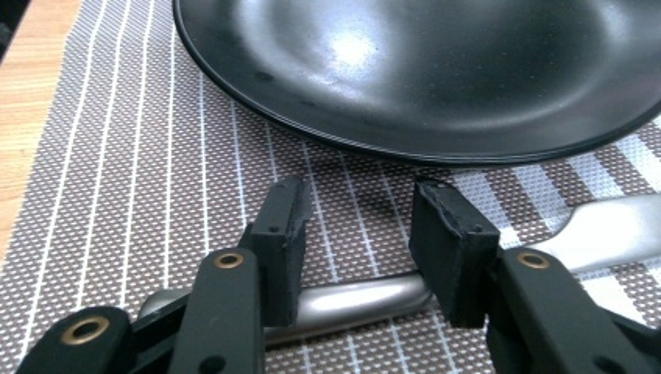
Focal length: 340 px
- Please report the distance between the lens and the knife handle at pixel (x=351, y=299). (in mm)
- 95 millimeters
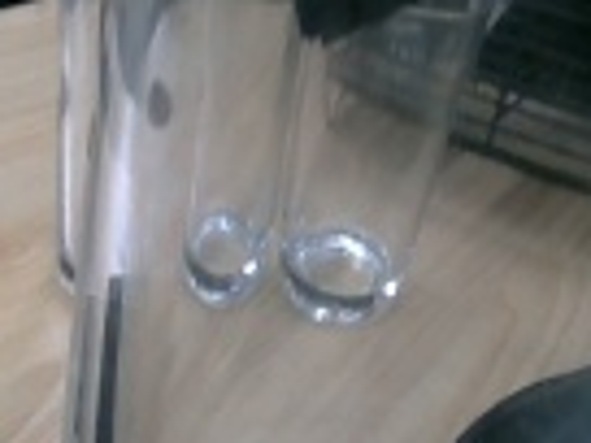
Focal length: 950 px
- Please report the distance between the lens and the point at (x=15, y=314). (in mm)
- 303 millimeters
